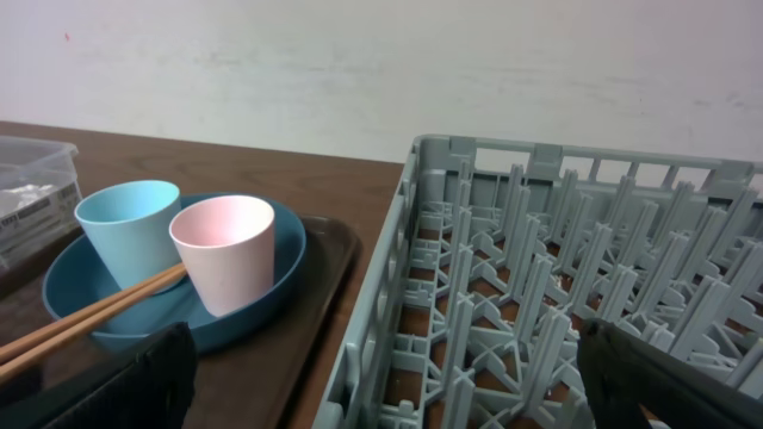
Query: On which side, left or right, of the fingers is the pale-pink cup @ column 223, row 228?
A) left
B) right
Result: A
Query: how far left-right is the light-blue cup @ column 117, row 225 relative to the hand
A) 7.7 in right
B) 7.7 in left
Result: B
Query: Question for the scene: gripper goes 15 in ahead in its facing direction — is the light-blue cup @ column 117, row 225 still beyond it?
A) No
B) Yes
Result: A
Query: How far must the end effector move forward until its tips are level with the pale-pink cup @ column 223, row 228?
A) 18.1 in
B) 8.6 in
C) 4.1 in
Result: B
